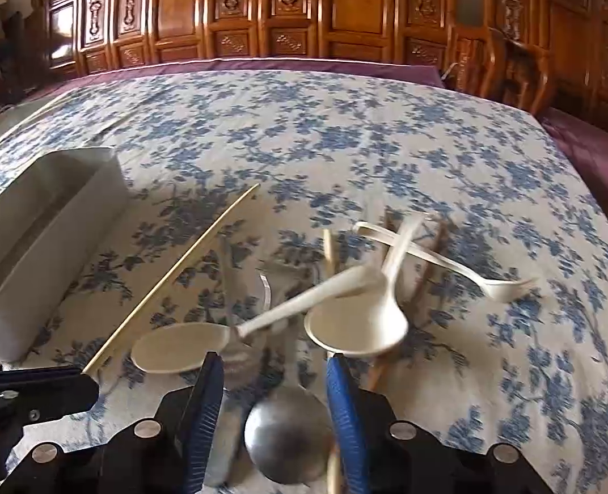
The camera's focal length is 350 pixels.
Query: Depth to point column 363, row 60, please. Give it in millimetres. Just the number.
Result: 1116
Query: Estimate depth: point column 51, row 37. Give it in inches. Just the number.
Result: 48
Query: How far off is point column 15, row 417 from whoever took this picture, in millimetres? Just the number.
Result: 82
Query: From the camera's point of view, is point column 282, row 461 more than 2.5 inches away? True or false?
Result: True.
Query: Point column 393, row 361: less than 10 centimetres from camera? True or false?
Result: False.
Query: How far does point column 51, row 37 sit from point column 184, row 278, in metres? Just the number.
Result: 1.94
